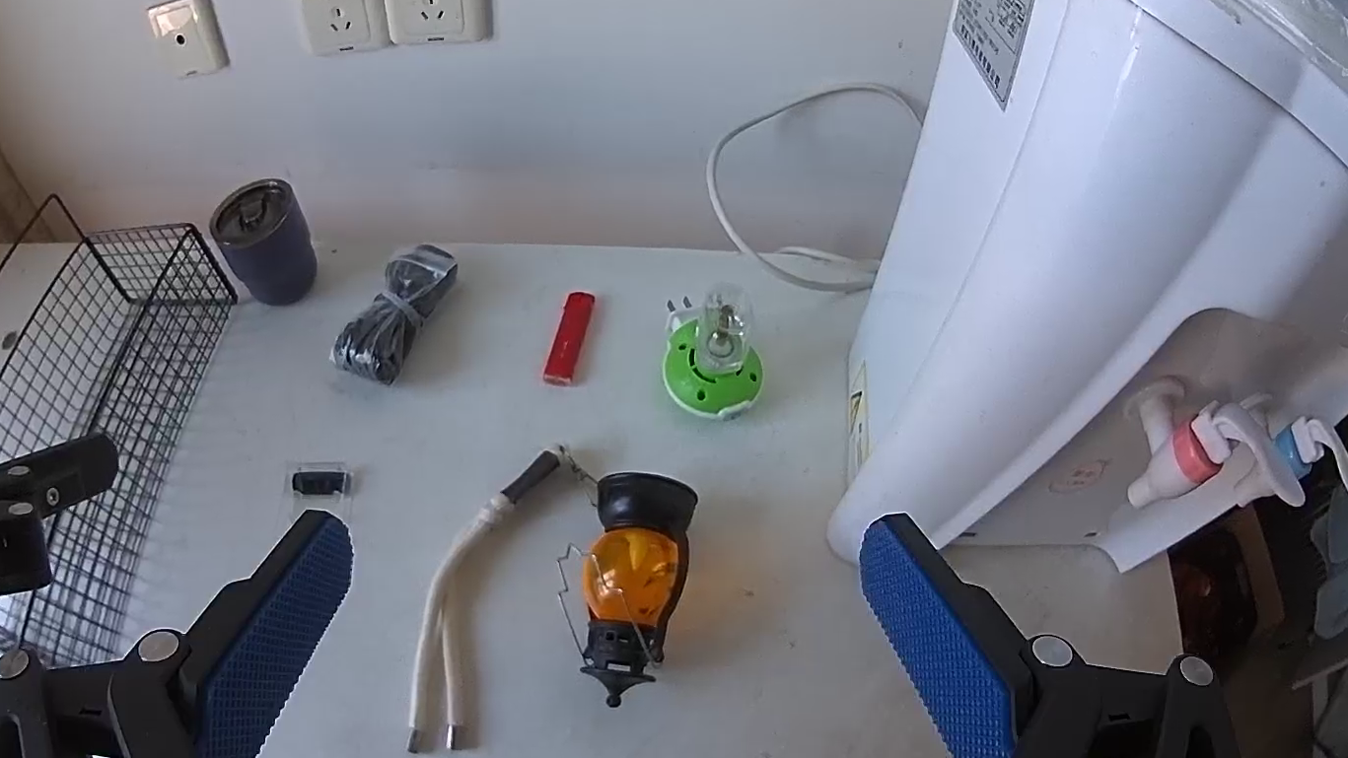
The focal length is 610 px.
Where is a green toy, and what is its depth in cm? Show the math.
Pixel: (709, 365)
Opposite edges: (699, 311), (722, 419)
Apparent size = sqrt((722 - 699)**2 + (419 - 311)**2) = 110 px
True size ~ 6.8 cm
Depth = focal length * true size / apparent size = 610 * 6.8 / 110 = 37.7 cm
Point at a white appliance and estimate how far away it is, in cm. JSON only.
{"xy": [1065, 311], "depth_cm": 13.5}
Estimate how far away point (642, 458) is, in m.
0.374
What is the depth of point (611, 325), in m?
0.436
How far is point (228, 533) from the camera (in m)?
0.340
